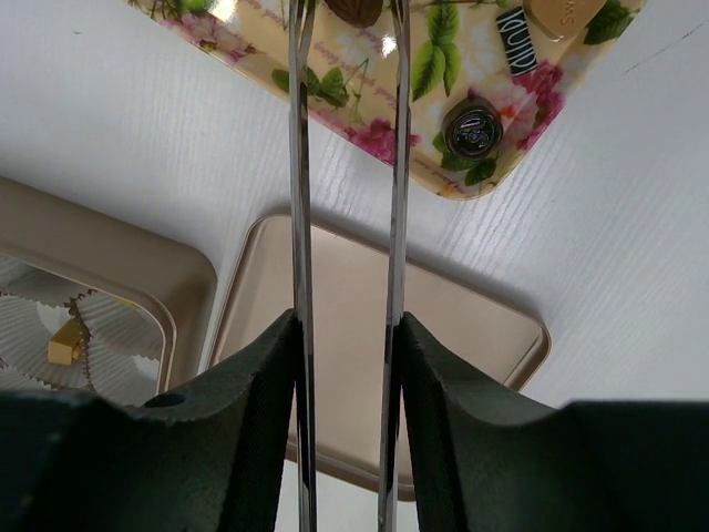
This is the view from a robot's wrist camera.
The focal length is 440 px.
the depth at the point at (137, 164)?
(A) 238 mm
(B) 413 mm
A
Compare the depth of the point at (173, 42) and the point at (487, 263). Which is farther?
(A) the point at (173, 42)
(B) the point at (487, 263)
B
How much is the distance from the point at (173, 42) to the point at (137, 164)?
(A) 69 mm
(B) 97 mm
A
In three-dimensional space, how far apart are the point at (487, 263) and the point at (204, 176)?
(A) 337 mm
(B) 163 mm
B
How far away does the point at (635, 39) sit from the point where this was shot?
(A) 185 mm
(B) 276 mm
A
